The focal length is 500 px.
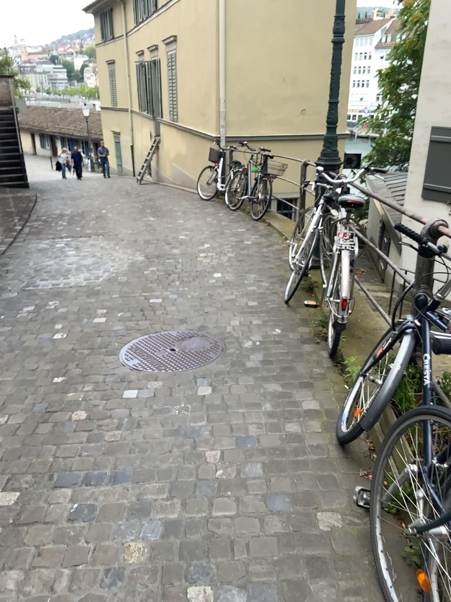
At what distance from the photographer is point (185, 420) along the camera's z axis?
2564 millimetres

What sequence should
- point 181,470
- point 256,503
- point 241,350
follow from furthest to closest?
1. point 241,350
2. point 181,470
3. point 256,503

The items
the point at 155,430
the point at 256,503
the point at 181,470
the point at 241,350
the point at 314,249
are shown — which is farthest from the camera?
the point at 314,249

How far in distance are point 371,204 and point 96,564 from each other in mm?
2363

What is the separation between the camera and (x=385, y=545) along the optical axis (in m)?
1.75

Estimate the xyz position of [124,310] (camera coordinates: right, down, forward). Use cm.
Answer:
(-83, 13, 418)

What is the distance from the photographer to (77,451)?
7.68 feet

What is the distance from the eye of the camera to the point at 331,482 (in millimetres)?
2094

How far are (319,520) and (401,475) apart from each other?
0.35 m

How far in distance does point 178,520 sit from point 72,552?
39cm

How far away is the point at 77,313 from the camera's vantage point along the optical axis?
416 centimetres

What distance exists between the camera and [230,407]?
2684mm

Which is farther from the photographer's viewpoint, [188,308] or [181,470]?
[188,308]

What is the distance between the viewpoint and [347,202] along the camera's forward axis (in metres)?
3.17

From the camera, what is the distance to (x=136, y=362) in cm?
324

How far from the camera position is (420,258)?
2.12 m

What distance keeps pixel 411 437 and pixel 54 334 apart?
2.64m

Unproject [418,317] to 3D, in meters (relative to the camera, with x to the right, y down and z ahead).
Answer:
(0.80, 0.10, 2.07)

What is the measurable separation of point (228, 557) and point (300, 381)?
4.37ft

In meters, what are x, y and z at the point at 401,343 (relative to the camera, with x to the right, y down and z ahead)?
(0.75, 0.21, 2.12)

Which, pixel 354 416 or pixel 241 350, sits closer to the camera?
pixel 354 416

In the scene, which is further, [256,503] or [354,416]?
[354,416]

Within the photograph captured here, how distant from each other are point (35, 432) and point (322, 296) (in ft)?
8.28
